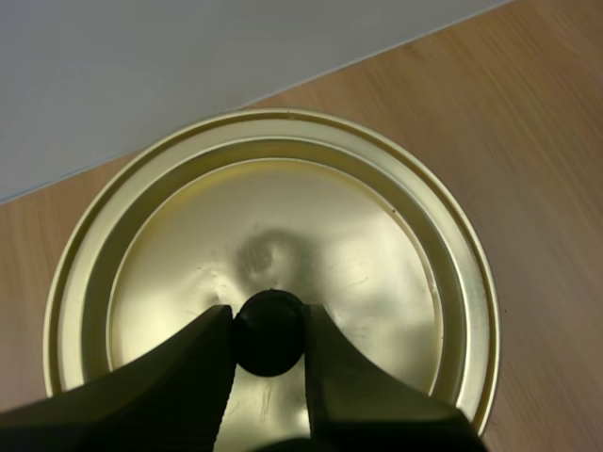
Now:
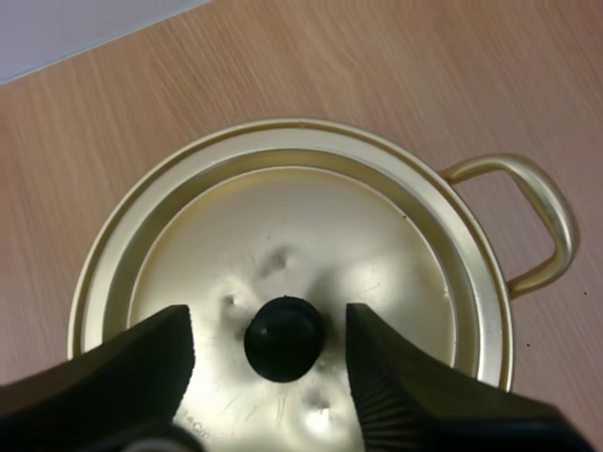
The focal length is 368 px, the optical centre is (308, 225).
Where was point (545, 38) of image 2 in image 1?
[470, 133]
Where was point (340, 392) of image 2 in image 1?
hidden
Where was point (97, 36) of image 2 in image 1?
[162, 135]
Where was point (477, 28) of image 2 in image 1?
[423, 127]
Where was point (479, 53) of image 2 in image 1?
[425, 143]
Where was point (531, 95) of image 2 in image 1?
[462, 172]
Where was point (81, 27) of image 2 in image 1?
[153, 131]
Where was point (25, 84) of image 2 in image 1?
[112, 168]
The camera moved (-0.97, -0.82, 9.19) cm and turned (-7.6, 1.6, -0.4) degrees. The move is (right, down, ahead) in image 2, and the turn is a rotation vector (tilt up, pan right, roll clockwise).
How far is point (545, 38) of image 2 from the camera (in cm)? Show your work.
Match in image 1: (470, 133)
Lens distortion: small
Corrected for the turn = (470, 133) rotated by (7.6, -1.6, 0.4) degrees = (465, 82)
Shift in x = 465 - 545 = -80 px
Pixels from centre = 465 - 308 = 157 px
Depth = (focal length * move right - pixels from centre * move ahead) / shift = (368 * (-0.97) - 157 * 9.19) / (-80) = (-356.96 - 1442.83) / (-80) = -1799.79 / (-80) = 22.5 cm
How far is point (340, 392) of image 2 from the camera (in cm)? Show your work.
Match in image 1: hidden, so can't triangulate
Depth ≈ 13.7 cm
